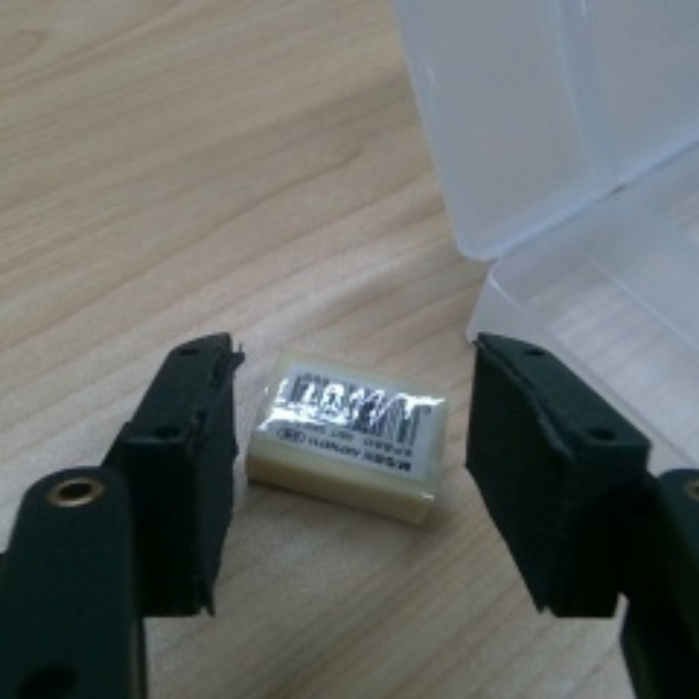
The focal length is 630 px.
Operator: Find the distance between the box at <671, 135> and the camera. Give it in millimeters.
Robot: 145 millimeters.
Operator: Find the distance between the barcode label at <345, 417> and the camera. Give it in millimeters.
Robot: 110 millimeters.
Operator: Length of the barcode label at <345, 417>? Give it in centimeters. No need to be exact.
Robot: 3 centimeters.
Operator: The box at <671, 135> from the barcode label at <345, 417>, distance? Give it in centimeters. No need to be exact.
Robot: 11 centimeters.
